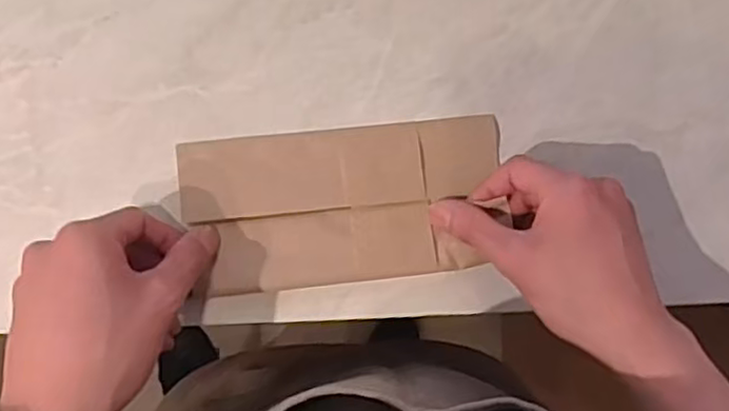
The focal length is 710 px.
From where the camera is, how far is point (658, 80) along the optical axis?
0.480 meters

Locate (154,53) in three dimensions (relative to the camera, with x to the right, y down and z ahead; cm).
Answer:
(-13.0, -9.4, 43.8)

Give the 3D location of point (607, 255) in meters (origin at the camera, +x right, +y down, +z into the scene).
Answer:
(0.130, 0.027, 0.380)

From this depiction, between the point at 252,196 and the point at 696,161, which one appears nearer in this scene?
the point at 252,196

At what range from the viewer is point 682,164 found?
18.93 inches

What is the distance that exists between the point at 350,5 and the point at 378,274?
17.3 cm

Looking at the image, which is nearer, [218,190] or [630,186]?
[218,190]

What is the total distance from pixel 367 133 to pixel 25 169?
0.206 meters

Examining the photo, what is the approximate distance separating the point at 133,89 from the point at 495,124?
0.229m

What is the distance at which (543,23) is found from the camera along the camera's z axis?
1.551 ft

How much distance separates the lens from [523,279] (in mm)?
403

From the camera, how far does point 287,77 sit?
447mm

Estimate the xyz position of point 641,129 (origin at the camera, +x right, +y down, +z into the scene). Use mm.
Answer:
(186, -51, 478)

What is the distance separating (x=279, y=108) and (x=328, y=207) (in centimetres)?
6.9

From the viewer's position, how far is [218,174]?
0.431 meters

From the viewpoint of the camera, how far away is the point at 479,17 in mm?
467

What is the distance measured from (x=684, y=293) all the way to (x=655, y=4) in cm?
19.6

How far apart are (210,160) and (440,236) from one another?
0.495ft

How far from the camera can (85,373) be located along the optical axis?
0.326 meters

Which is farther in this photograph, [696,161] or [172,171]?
[696,161]

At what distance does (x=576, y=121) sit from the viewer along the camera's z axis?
0.474m
